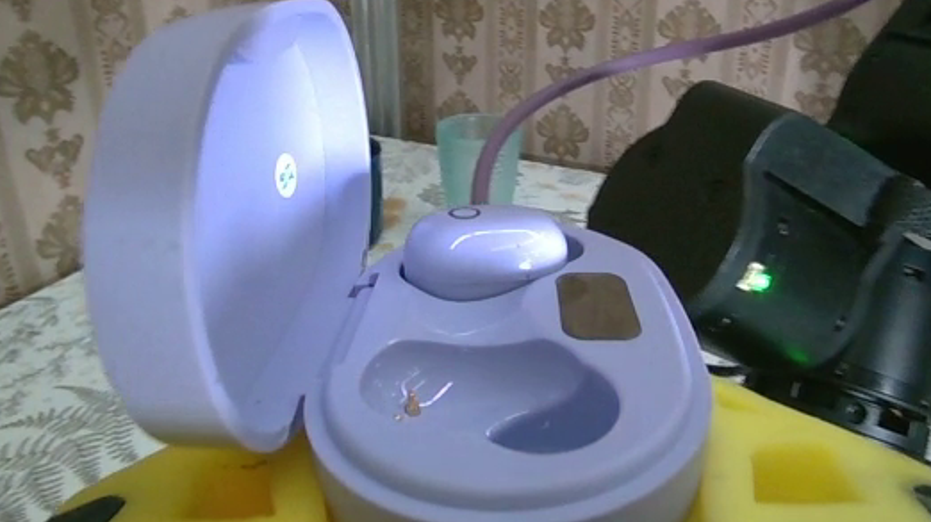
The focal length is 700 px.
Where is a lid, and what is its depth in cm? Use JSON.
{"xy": [225, 228], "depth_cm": 6.8}
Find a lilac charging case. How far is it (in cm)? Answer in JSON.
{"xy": [270, 355], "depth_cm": 7.1}
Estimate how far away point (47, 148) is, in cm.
55.1
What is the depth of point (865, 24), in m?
0.68
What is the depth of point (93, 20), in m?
0.57
